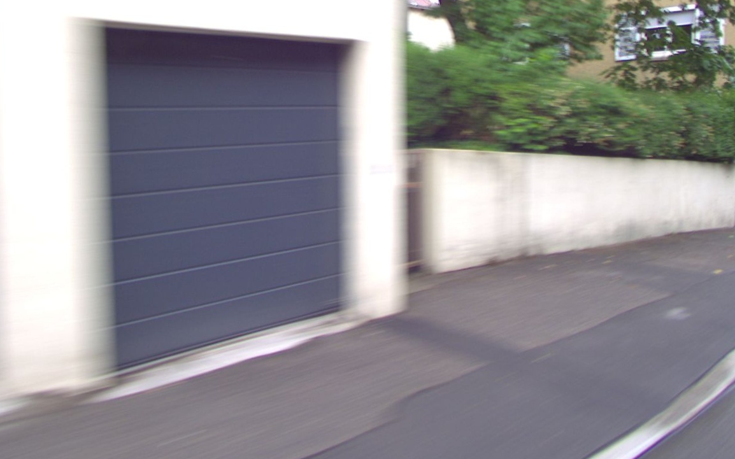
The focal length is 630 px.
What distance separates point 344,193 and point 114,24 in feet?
7.86

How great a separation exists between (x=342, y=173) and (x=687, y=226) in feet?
31.8

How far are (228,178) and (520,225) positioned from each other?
4909 mm

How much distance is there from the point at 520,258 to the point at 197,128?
17.4 feet

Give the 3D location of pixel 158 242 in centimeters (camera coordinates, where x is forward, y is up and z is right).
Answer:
(429, -9, -145)

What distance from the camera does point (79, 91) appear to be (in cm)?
357

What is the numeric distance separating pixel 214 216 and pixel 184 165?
45cm

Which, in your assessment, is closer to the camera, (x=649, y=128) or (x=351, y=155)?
(x=351, y=155)

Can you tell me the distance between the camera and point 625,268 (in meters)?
8.24

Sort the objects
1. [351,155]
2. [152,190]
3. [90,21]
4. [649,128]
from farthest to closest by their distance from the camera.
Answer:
[649,128], [351,155], [152,190], [90,21]

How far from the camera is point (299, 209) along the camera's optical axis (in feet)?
16.9

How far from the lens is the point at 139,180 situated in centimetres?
413

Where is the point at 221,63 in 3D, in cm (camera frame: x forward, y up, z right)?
(446, 116, -106)

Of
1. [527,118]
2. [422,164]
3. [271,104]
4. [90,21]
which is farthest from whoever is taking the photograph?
[527,118]

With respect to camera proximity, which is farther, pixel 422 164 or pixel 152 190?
pixel 422 164

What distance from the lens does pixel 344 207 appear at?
5.51m

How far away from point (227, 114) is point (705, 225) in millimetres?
11916

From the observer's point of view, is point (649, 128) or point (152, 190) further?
point (649, 128)

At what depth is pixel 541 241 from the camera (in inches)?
354

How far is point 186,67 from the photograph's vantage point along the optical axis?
13.9 ft

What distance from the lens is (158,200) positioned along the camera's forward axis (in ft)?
13.9

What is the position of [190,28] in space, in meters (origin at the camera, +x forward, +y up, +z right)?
(4.22, 1.35, -1.24)

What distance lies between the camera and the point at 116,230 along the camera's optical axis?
4.06 m
